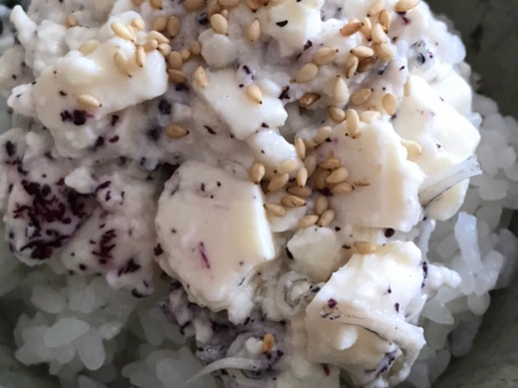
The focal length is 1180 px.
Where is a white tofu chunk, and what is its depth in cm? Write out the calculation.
Location: (214, 235)
Edges: (194, 160), (236, 321)
Size in pixels = √((236 - 194)² + (321 - 160)²) = 166 px
Physical size ≈ 2.5 cm
Distance = focal length · physical size / size in pixels = 1180 · 2.5 / 166 = 17.8 cm
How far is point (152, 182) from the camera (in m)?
0.188
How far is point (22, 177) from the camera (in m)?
0.189
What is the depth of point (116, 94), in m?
0.180
